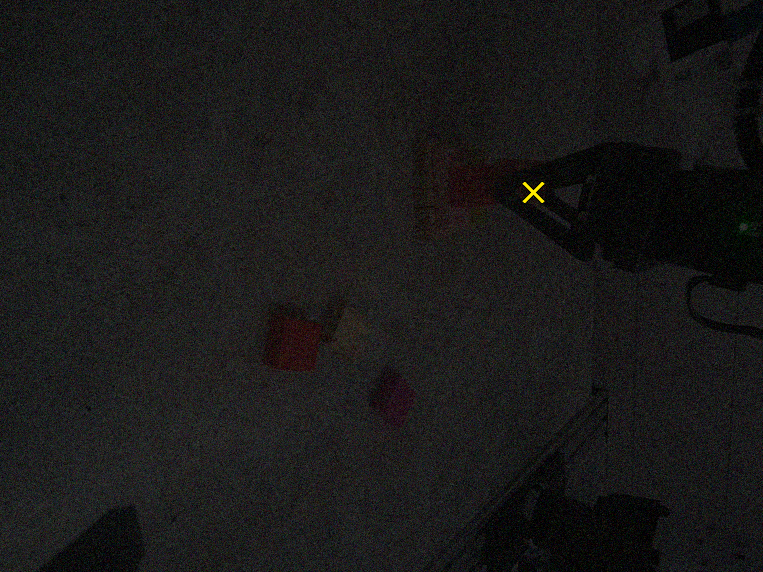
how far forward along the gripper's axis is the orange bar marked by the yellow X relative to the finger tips Something like 0.269 meters.
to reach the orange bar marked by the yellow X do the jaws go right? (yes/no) yes
